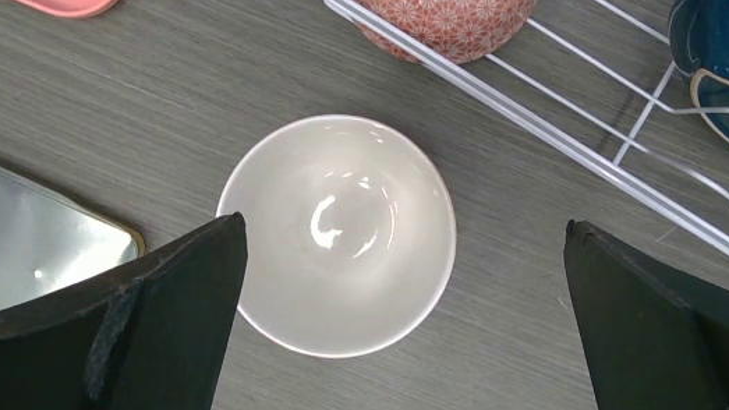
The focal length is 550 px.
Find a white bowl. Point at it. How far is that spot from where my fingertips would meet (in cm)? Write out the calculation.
Where the fingertips would meet: pixel (403, 231), depth ≈ 14.9 cm
White bowl: pixel (338, 234), depth ≈ 31.7 cm
Forward = object depth - fingertip depth = 31.7 - 14.9 = 16.8 cm
Right of the fingertips ≈ -4.1 cm
Down from the fingertips ≈ 2.2 cm
Total distance = sqrt(forward^2 + right^2 + down^2) = sqrt(16.8^2 + (-4.1)^2 + 2.2^2) = 17.4 cm
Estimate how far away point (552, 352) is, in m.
0.33
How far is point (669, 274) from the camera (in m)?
0.10
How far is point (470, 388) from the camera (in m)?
0.32
